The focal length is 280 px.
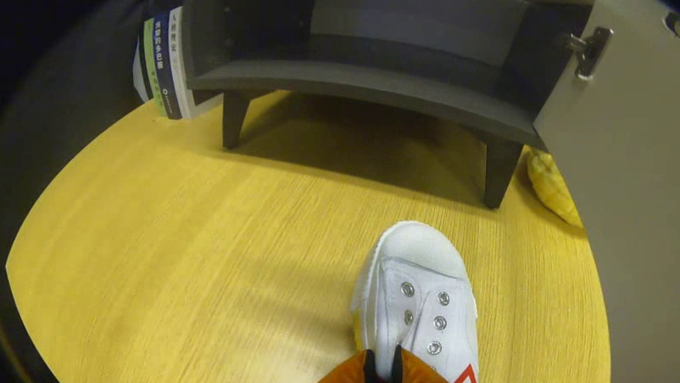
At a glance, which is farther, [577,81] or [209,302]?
[209,302]

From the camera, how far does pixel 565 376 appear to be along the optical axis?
0.121 m

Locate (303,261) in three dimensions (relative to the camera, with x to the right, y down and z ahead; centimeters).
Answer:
(-3.1, 6.3, 21.6)

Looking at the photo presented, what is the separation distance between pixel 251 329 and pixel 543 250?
287 millimetres

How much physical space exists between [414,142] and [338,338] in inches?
10.75

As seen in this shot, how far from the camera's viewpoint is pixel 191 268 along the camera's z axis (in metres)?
0.209

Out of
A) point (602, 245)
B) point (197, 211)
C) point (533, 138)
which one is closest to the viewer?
point (602, 245)

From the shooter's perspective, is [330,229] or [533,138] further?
[330,229]

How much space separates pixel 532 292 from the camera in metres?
0.189

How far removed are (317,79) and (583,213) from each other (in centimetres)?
21.4

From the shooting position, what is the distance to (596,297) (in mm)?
175

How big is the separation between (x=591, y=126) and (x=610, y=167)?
35mm

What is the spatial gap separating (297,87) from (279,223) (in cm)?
13.6

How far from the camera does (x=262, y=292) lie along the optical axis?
19.5cm

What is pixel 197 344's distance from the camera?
161 mm

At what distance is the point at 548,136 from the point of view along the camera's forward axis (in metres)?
0.156

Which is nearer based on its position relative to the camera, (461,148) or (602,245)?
(602,245)

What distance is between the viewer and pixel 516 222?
0.827ft

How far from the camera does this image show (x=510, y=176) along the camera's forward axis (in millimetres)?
236

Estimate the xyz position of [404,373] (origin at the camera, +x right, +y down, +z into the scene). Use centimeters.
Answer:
(2.4, 8.7, 9.1)

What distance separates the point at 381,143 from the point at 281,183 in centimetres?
13.4

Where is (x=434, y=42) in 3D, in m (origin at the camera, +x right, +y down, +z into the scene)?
(0.130, -0.282, 0.364)

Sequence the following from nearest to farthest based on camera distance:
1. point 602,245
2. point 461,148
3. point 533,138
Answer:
point 602,245, point 533,138, point 461,148
